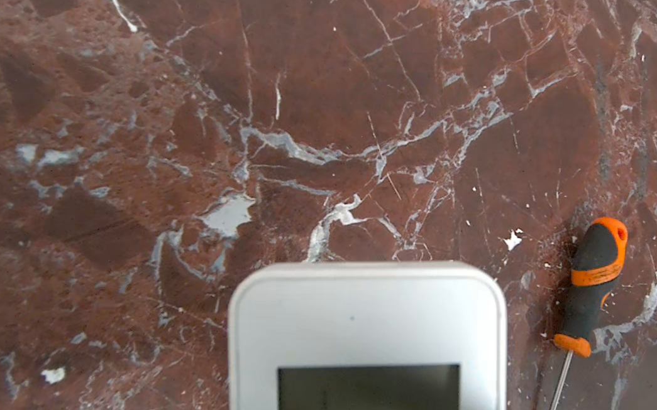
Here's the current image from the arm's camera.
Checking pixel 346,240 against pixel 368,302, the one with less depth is pixel 368,302.
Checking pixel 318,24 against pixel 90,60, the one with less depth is pixel 90,60.
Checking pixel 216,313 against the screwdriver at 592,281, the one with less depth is pixel 216,313.
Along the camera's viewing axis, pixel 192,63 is one hundred eighty-six millimetres out.
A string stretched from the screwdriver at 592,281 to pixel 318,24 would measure one hundred ninety-nine millimetres.
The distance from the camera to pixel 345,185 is two hundred two millimetres.
